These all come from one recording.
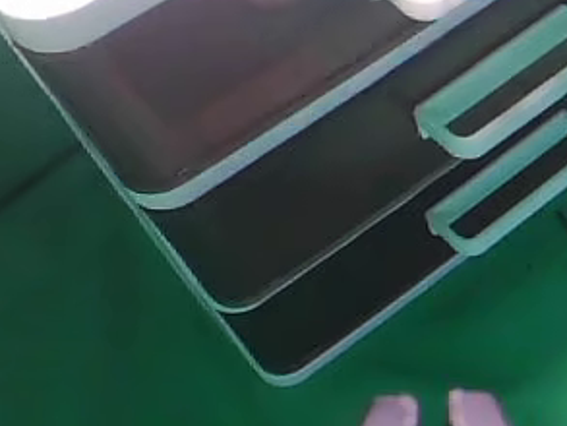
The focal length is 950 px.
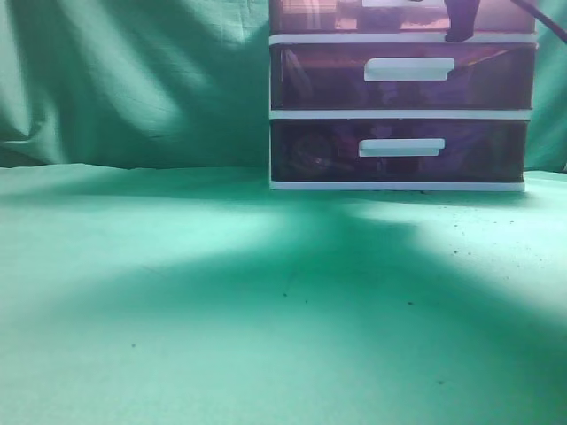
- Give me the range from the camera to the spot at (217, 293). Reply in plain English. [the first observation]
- The range from the camera to the spot at (217, 293) is 0.452m.
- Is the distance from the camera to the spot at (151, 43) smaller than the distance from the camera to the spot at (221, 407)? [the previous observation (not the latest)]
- yes
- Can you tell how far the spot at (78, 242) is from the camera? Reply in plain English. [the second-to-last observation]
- Judging by eye, the spot at (78, 242) is 0.635m from the camera.
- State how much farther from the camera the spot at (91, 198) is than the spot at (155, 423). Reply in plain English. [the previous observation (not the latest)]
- The difference in camera distance, the spot at (91, 198) minus the spot at (155, 423), is 0.101m.
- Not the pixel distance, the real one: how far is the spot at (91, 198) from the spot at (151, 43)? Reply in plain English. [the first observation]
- Between the spot at (91, 198) and the spot at (151, 43), the distance is 0.333m.
